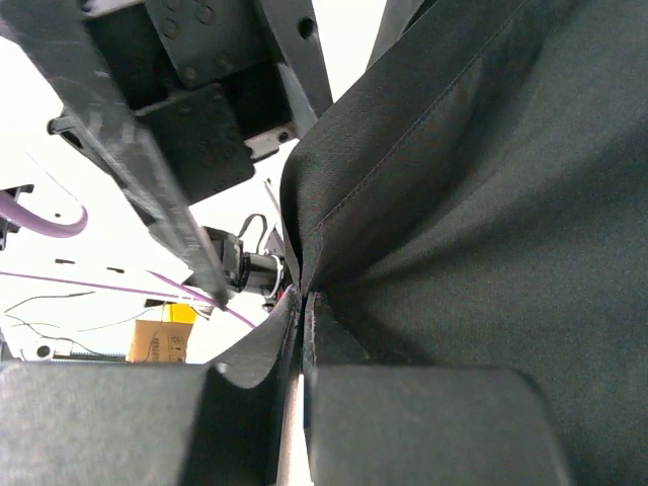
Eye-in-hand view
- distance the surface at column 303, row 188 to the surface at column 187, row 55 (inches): 3.0
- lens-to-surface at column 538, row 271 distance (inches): 5.8
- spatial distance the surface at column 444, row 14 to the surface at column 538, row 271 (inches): 3.9
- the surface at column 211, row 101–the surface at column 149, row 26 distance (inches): 1.4
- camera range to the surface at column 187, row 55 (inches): 6.1
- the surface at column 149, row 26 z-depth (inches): 5.8
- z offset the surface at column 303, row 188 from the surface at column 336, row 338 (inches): 1.5
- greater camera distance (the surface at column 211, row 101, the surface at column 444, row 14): surface at column 211, row 101
